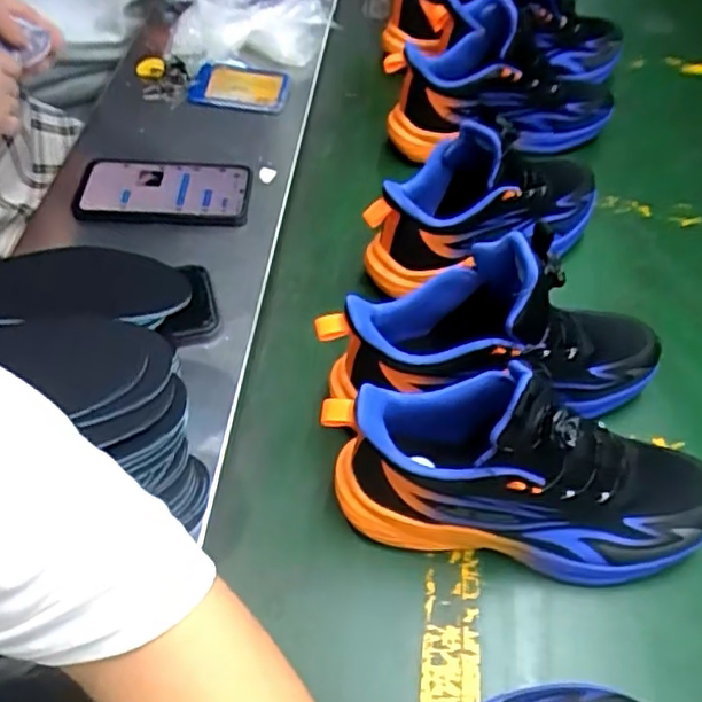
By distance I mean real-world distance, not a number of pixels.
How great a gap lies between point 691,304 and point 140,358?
53.2 centimetres

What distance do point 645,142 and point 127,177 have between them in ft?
1.99

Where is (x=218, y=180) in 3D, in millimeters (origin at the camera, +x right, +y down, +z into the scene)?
(-136, -175, 717)

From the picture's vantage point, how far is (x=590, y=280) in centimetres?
70.4

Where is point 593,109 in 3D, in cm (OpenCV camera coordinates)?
(27.9, -27.8, 80.5)

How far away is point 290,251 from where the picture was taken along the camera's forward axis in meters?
0.69

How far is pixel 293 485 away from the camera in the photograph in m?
0.53

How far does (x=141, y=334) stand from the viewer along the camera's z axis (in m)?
0.45

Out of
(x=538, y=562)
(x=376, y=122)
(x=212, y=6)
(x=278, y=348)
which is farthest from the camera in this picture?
(x=212, y=6)

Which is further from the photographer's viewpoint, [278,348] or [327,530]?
[278,348]

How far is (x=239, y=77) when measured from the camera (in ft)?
2.78

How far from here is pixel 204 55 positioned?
0.90m

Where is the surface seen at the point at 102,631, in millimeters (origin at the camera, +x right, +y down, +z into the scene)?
(-87, 98, 246)

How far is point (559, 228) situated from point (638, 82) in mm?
392

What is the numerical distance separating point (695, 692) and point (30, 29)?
124.3 centimetres

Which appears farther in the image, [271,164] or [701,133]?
[701,133]

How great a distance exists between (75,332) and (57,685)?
0.743ft

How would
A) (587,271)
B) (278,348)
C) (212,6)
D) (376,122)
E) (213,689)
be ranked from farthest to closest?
1. (212,6)
2. (376,122)
3. (587,271)
4. (278,348)
5. (213,689)

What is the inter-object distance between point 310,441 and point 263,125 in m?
0.43

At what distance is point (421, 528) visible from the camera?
48.3 cm

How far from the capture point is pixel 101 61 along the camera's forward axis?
3.654 feet

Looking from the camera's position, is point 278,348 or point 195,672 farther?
point 278,348

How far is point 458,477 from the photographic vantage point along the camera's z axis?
44.0 cm
